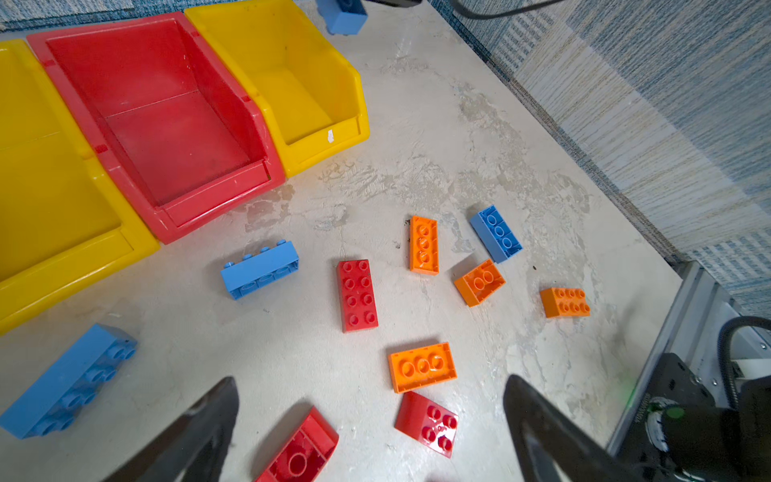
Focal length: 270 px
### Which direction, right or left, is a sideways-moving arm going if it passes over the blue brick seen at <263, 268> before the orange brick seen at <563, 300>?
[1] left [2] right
[2] right

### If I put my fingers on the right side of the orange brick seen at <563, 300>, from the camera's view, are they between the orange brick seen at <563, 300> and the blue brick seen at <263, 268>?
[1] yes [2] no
[2] no

